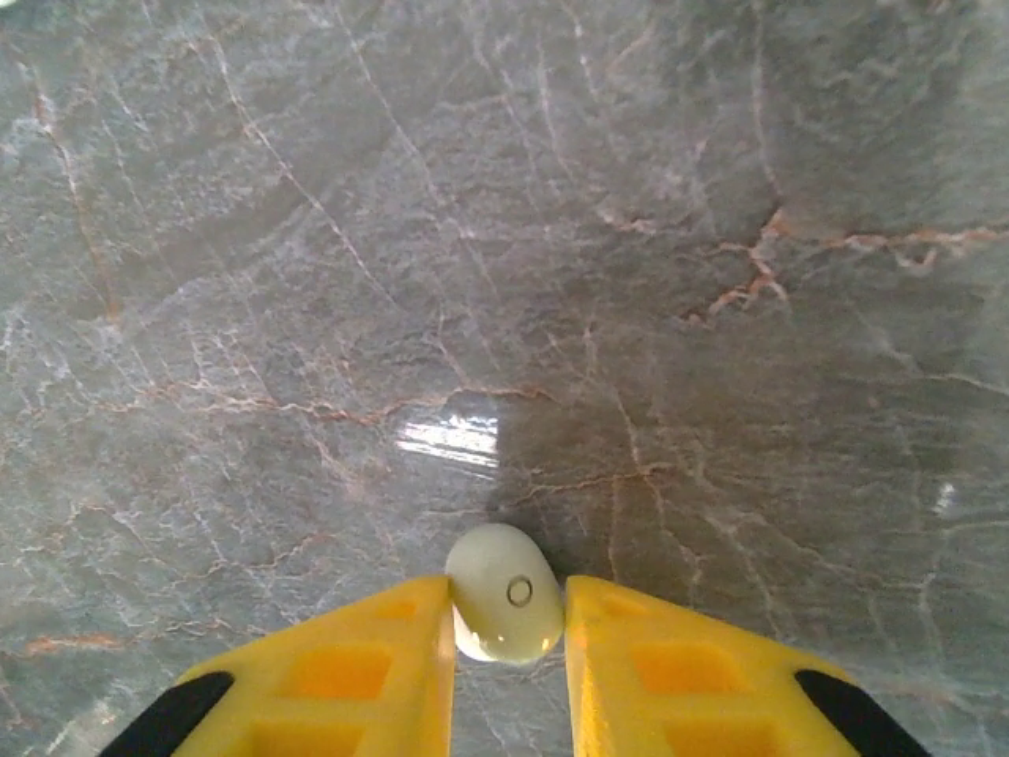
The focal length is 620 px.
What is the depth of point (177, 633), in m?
0.15
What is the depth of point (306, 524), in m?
0.12
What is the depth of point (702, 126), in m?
0.07
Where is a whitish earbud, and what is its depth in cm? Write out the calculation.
Location: (503, 612)
Edge pixels: (493, 525), (516, 665)
Apparent span = √((516 - 493)² + (665 - 525)²) = 142 px
True span ≈ 2.1 cm
Depth = focal length · true span / apparent span = 620 · 2.1 / 142 = 9.2 cm
